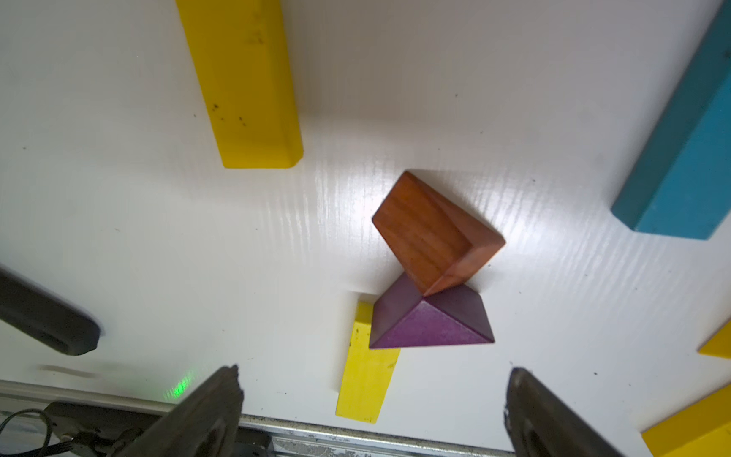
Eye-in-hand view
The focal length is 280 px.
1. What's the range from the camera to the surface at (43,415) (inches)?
Its depth is about 9.9 inches.
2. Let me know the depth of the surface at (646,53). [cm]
Its depth is about 9.1 centimetres.
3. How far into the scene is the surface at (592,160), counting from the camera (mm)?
110 millimetres from the camera.
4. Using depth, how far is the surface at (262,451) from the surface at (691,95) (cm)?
approx 32.1 centimetres
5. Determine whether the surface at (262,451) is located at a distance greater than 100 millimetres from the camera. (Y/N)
Y
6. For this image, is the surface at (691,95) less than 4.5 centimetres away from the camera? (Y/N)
N
